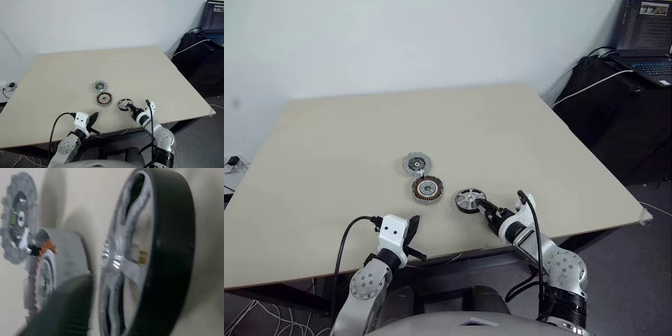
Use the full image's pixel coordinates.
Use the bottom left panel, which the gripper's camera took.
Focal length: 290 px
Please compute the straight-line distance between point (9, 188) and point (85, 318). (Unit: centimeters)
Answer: about 24.9 cm
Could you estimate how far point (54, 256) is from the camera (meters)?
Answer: about 0.205 m
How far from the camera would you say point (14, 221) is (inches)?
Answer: about 11.6 in
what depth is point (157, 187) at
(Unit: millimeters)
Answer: about 99 mm
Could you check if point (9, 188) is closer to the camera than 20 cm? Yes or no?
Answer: no
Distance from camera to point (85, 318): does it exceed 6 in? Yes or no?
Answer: no
